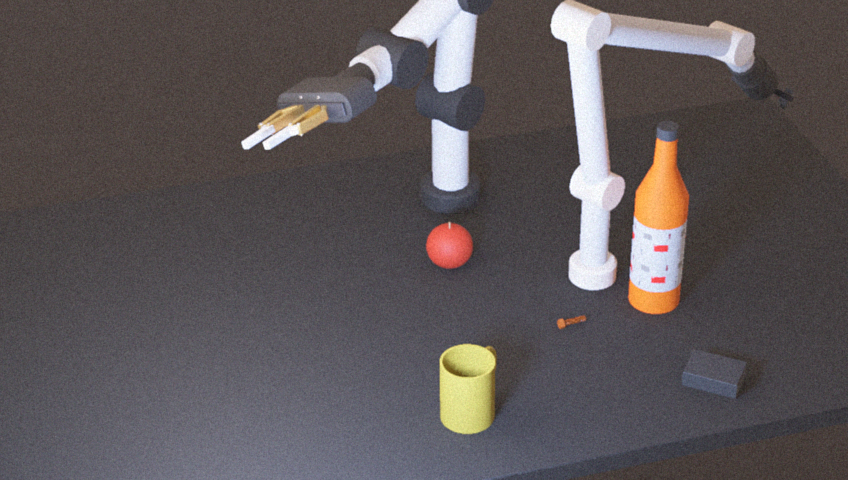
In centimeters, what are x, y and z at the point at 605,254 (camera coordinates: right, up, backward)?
(27.6, -2.2, -241.3)

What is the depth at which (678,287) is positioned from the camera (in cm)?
237.0

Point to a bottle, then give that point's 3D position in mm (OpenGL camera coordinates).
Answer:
(659, 229), at (339, 15, -2291)

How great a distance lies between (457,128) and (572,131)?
37.3cm

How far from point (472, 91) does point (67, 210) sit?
2.310 ft

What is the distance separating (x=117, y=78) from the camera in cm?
438.3

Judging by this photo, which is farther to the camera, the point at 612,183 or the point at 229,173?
the point at 229,173

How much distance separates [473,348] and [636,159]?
2.331ft

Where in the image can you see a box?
[714,373]

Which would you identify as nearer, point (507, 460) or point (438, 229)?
point (507, 460)

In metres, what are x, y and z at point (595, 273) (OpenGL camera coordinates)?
(0.260, -0.051, -2.407)

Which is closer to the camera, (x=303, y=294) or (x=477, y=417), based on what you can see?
(x=477, y=417)

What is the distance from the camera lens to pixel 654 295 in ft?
7.733

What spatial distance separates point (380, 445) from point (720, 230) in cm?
73.9

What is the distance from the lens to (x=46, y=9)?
474.8cm

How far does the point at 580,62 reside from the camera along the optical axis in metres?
2.183

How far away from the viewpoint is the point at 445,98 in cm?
250.2

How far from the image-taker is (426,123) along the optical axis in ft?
13.628

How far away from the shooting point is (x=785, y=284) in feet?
7.979
